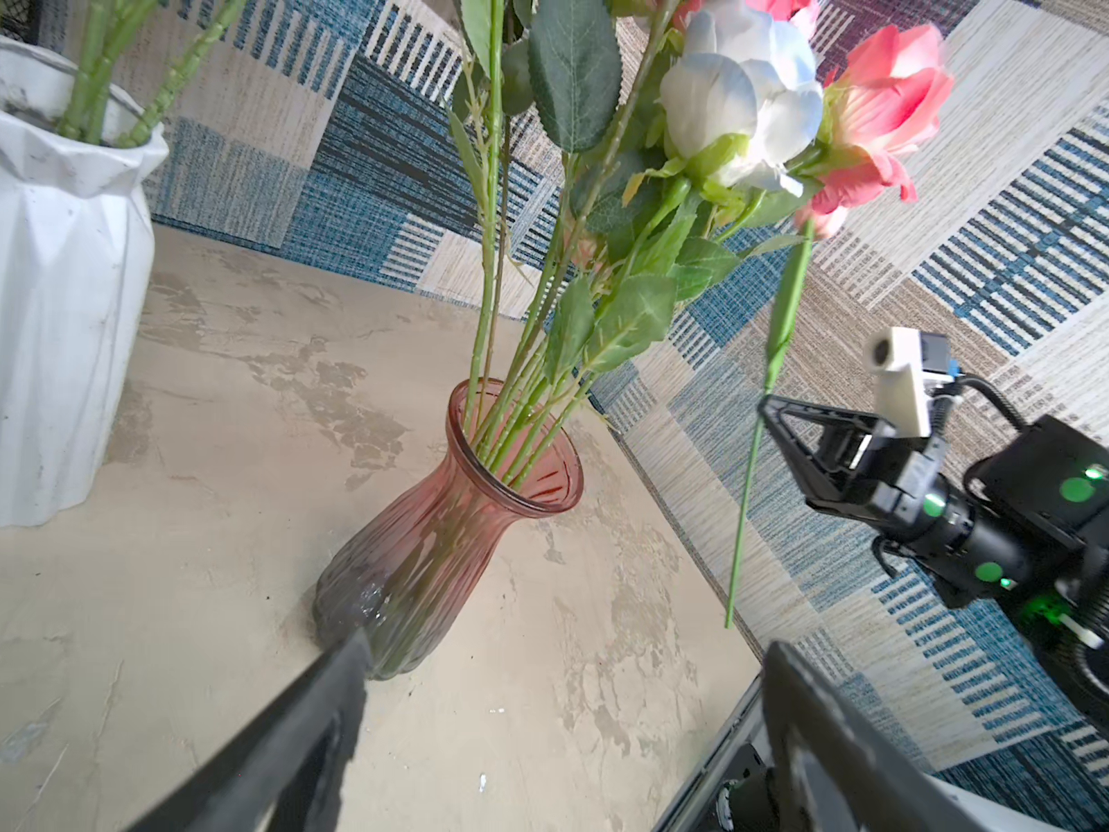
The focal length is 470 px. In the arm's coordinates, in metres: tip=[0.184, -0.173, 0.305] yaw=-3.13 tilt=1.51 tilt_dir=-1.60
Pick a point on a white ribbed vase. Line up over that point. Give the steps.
White ribbed vase: at (19, 288)
Spot straight below the gripper: below the picture
Error right in the picture ≈ -0.200 m
Error up in the picture ≈ 0.139 m
Picture right, in the arm's axes = (cos(yaw), sin(yaw)) = (cos(-3.13), sin(-3.13)) = (-1.000, -0.012)
Picture up, in the arm's axes = (-sin(yaw), cos(yaw)) = (0.012, -1.000)
Move = error right × picture right + error up × picture up = -0.200 × (-1.000, -0.012) + 0.139 × (0.012, -1.000) = (0.202, -0.137) m
Goal = tip + move = (0.184, -0.173) + (0.202, -0.137) = (0.386, -0.310) m
Distance to move = √(0.202² + (-0.137)²) = 0.244 m
Lined up already (within 0.02 m)? 0.244 ≥ 0.02, so no
